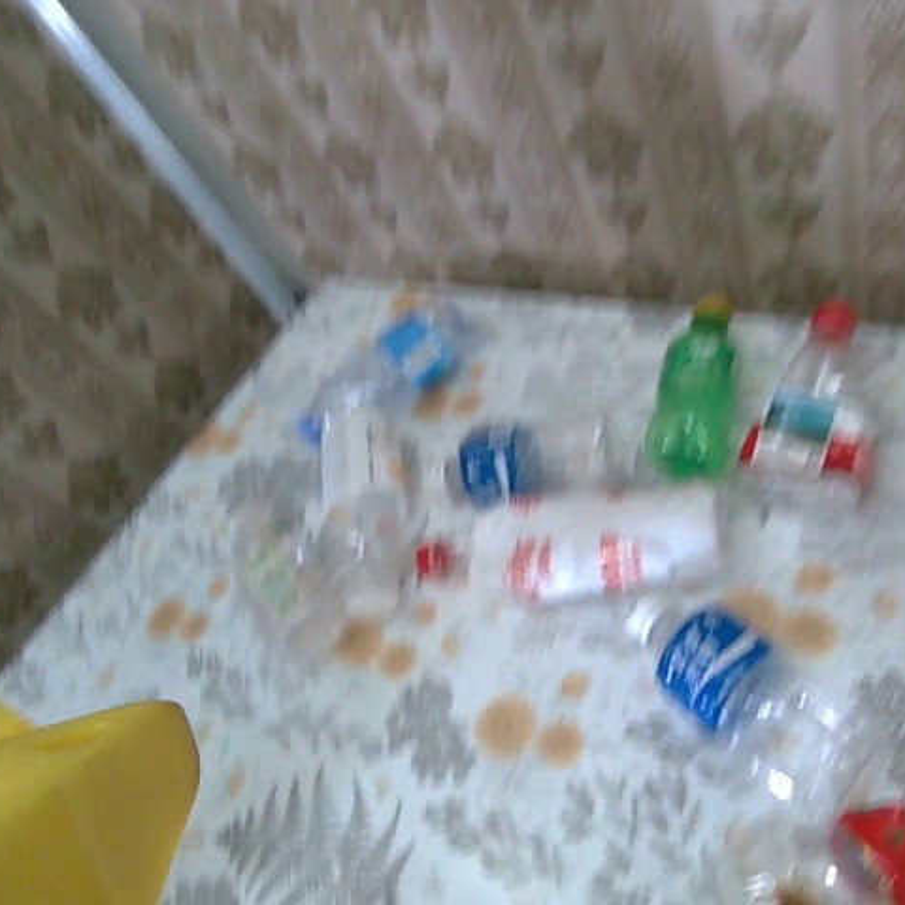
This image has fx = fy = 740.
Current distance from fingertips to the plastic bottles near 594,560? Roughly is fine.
41 centimeters.
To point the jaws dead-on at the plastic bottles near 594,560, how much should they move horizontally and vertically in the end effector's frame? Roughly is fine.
3 centimeters to the right / 21 centimeters down.
